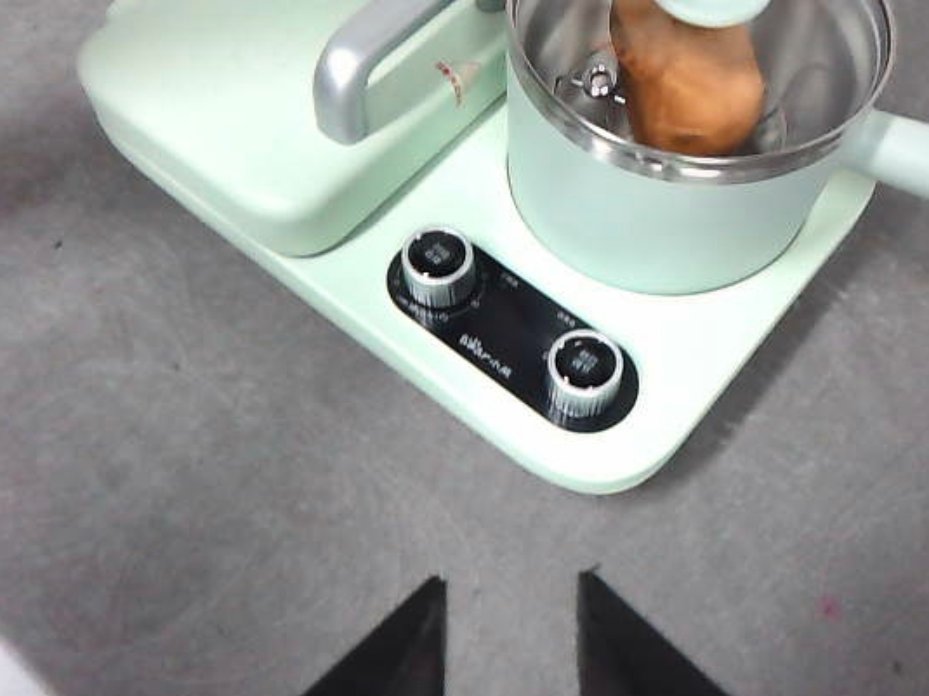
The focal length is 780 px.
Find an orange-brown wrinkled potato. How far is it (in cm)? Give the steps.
Pixel: (693, 85)
Edges: (624, 78), (761, 78)
Span in pixels = 761 - 624 = 137 px
Real span ≈ 5.7 cm
Depth = focal length × real span / span in pixels = 780 × 5.7 / 137 = 32.5 cm
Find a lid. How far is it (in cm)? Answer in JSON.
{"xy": [200, 85], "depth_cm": 37.7}
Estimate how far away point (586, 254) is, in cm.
36.2
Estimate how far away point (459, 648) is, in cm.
35.8
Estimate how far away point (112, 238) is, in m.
0.451
